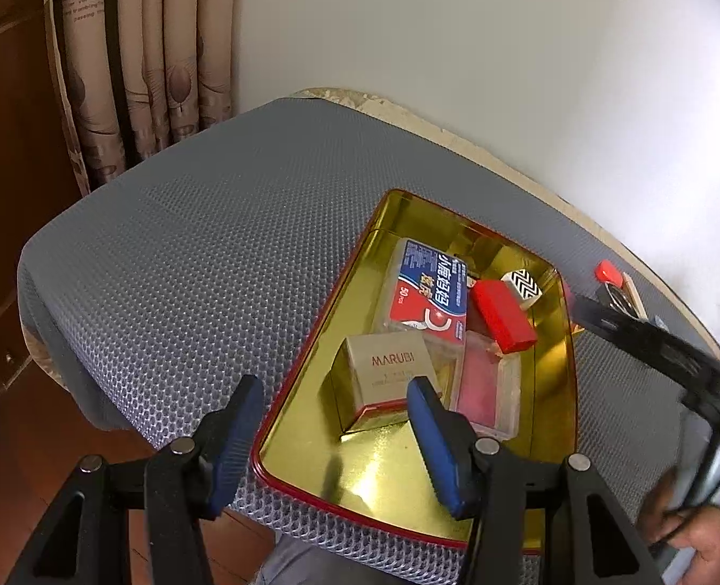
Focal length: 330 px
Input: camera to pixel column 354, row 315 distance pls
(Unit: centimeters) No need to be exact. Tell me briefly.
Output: From where the picture was taken, pixel column 354, row 315 is about 24 centimeters away.
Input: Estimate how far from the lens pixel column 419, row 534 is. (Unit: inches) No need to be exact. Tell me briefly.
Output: From the lens, pixel column 419, row 534 is about 4 inches away.
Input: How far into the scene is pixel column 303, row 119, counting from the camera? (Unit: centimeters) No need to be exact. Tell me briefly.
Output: From the viewpoint of this photo, pixel column 303, row 119 is 43 centimeters away.
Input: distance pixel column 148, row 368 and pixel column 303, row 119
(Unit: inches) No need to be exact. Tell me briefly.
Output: From pixel column 148, row 368 to pixel column 303, row 119 it is 16 inches.
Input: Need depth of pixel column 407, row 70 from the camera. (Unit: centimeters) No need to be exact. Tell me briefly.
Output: Looking through the camera, pixel column 407, row 70 is about 47 centimeters away.
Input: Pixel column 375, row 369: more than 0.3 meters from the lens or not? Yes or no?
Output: No
